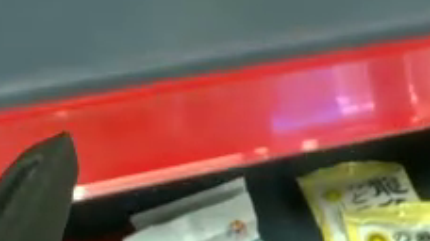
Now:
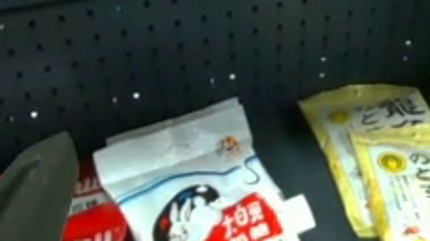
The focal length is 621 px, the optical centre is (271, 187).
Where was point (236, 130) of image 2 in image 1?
[243, 213]
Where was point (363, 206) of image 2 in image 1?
out of view
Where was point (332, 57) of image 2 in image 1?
hidden
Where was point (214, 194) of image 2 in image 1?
out of view
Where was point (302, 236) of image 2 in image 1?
out of view
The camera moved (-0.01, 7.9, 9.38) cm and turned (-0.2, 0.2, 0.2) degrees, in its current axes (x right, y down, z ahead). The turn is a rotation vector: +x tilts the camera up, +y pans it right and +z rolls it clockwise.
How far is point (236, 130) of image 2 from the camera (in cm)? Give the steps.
Same point in image 1: (243, 213)
Lens distortion: small
With the camera's turn undone = (243, 213) rotated by (0.2, -0.2, -0.2) degrees = (241, 211)
Disparity in y = 211 − 130 = 81 px
Pixels from centre = 211 − 187 = 24 px
Depth = (focal length × move down − pixels from centre × move ahead) ÷ disparity = (621 × 7.9 − 24 × 9.38) ÷ 81 = (4905.9 − 225.12) ÷ 81 = 4680.78 ÷ 81 = 57.8 cm
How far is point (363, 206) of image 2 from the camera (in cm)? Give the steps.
Same point in image 1: out of view, so can't triangulate
Estimated depth ≈ 56.0 cm
